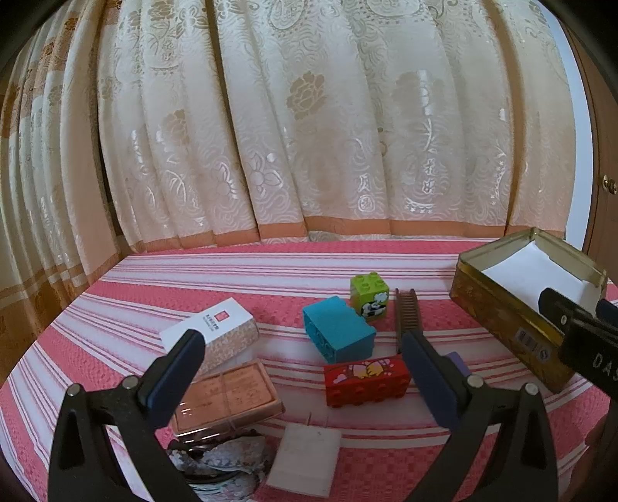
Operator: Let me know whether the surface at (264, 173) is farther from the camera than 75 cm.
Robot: No
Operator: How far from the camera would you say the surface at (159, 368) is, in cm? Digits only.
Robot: 7.0
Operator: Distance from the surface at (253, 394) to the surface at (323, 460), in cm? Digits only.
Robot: 6.2
